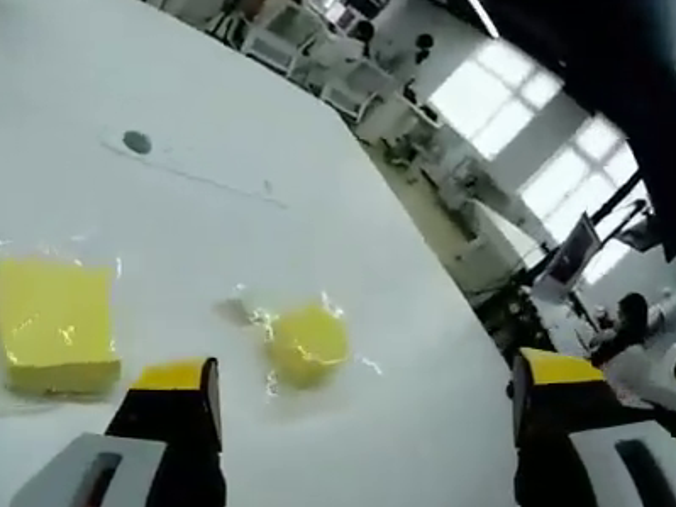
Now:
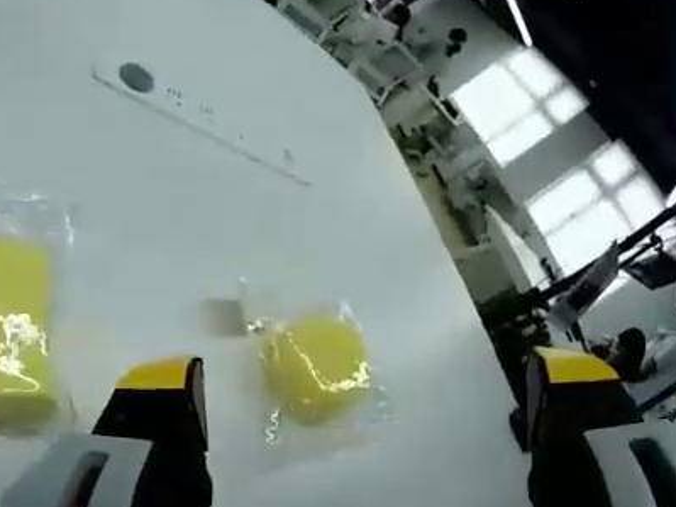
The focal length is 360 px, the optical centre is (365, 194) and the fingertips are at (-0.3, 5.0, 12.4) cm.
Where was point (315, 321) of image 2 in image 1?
[303, 311]
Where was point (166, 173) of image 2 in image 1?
[174, 213]
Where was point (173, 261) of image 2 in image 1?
[190, 276]
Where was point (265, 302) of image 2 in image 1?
[260, 298]
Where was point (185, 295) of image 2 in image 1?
[201, 299]
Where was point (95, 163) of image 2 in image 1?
[121, 212]
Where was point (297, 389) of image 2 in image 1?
[291, 361]
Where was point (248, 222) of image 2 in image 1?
[242, 242]
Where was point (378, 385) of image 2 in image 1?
[363, 357]
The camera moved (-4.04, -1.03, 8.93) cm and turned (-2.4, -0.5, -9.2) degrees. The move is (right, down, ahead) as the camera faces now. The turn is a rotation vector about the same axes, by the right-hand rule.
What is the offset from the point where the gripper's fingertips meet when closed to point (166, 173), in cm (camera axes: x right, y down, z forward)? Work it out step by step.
Match in image 1: (174, 213)
Lens distortion: too large to triangulate
Depth ~ 25.8 cm
Right of the camera ~ -16.0 cm
Down from the camera ~ -1.6 cm
From the fingertips = (right, down, depth) - fingertips = (-16.0, -1.6, 25.8) - (-0.3, 5.0, 12.4) = (-15.7, -6.6, 13.4) cm
Between the fingers? no
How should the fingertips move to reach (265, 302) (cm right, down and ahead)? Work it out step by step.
Match in image 1: (260, 298)
Lens distortion: small
Without the rotation = (260, 298) rotated by (2.4, 0.5, 9.2) degrees = (251, 264)
Parallax in y = 264 - 302 = -38 px
Pixels from centre = 264 - 194 = 70 px
Depth = (focal length * move down - pixels from centre * move ahead) / parallax = (360 * (-1.03) - 70 * 8.93) / (-38) = (-370.8 - 625.1) / (-38) = -995.9 / (-38) = 26.2 cm
Right of the camera ~ -7.8 cm
Down from the camera ~ 8.4 cm
From the fingertips = (right, down, depth) - fingertips = (-7.8, 8.4, 26.2) - (-0.3, 5.0, 12.4) = (-7.5, 3.4, 13.8) cm
Between the fingers? no
